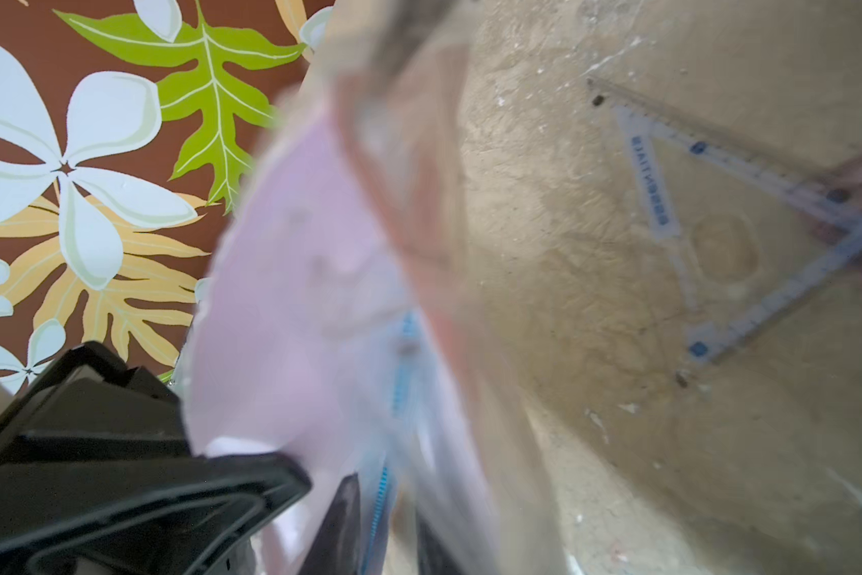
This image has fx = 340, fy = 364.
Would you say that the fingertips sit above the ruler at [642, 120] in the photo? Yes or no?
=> No.
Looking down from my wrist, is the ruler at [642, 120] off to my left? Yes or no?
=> No.
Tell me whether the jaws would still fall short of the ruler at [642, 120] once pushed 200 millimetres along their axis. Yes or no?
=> No.
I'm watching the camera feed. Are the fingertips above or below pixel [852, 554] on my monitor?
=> Above.
